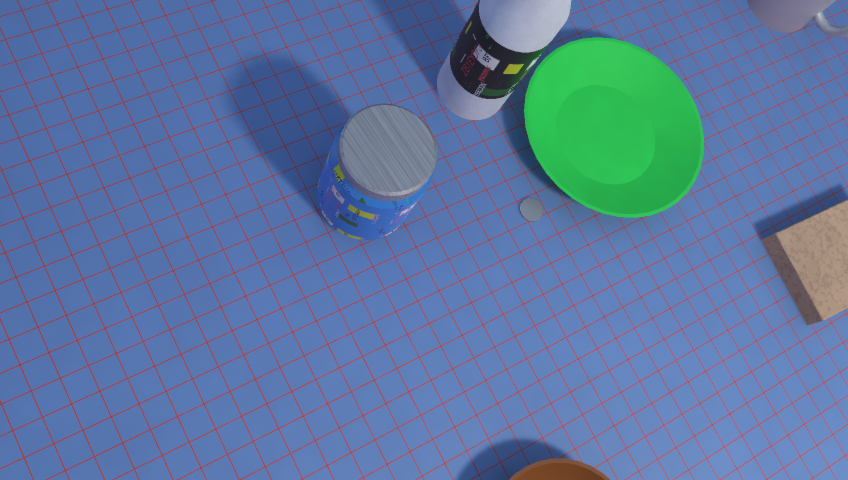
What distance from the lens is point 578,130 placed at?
0.724 metres

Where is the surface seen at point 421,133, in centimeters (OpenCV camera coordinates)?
(-0.2, -7.3, 57.8)

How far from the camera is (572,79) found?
73.3 cm

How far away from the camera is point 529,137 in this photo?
688mm

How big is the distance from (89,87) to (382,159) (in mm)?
240

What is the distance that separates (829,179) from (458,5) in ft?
1.236

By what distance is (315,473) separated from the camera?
594 mm

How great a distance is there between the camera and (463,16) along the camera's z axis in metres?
0.734

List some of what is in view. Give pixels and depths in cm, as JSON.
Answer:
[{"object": "jar", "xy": [376, 171], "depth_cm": 56.2}]

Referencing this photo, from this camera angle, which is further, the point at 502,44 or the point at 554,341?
the point at 554,341

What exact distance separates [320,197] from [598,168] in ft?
0.795

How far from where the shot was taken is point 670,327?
696 mm

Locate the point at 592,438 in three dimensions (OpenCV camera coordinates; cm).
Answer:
(13.0, 15.3, 65.2)

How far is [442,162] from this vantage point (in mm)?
688

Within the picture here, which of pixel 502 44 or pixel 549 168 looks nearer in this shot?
pixel 502 44

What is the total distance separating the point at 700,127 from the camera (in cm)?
73.3

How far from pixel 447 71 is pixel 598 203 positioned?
0.162 metres

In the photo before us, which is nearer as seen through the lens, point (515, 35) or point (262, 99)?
point (515, 35)
